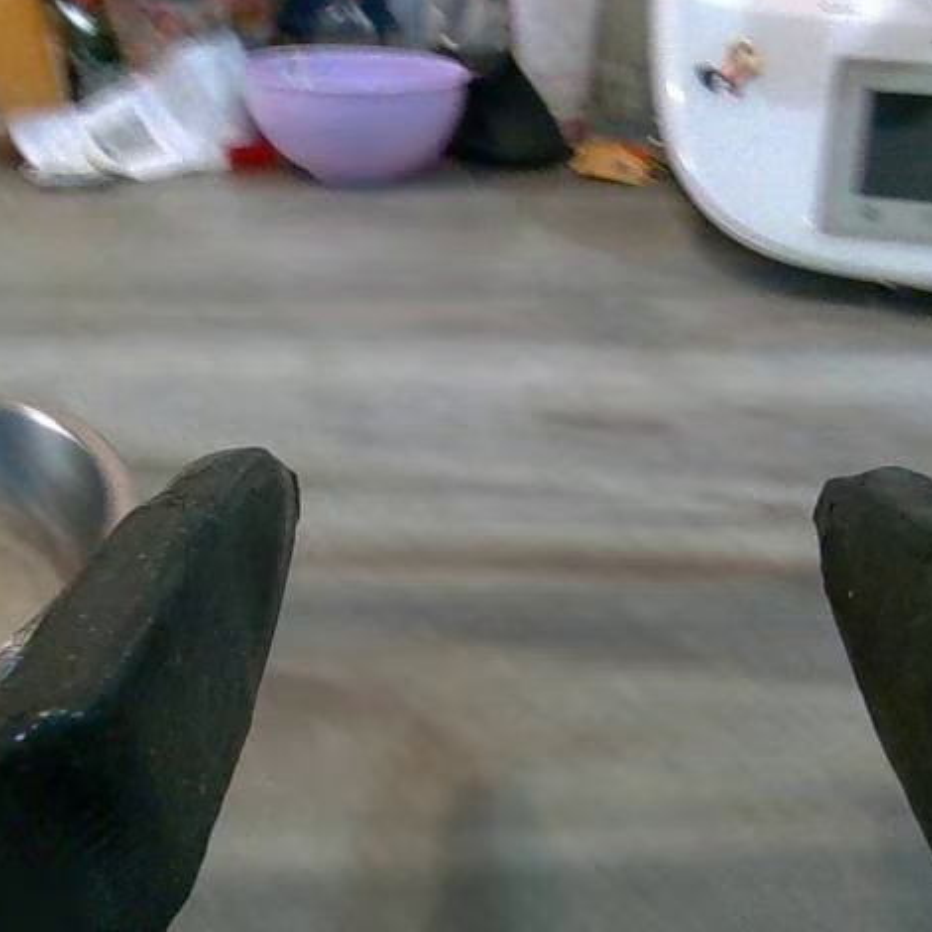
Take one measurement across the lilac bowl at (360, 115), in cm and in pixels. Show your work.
Physical size ≈ 12.7 cm
Opposite edges: (252, 115), (461, 115)
Size in the image = 461 − 252 = 209 px
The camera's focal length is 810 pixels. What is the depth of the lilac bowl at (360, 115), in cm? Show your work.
Distance = focal length × physical size ÷ size in the image = 810 × 12.7 ÷ 209 = 49.2 cm
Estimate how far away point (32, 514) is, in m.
0.194
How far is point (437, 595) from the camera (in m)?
0.207
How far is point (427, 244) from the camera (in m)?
0.424
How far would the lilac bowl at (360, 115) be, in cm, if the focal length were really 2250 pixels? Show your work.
Distance = focal length × physical size ÷ size in the image = 2250 × 12.7 ÷ 209 = 136.7 cm
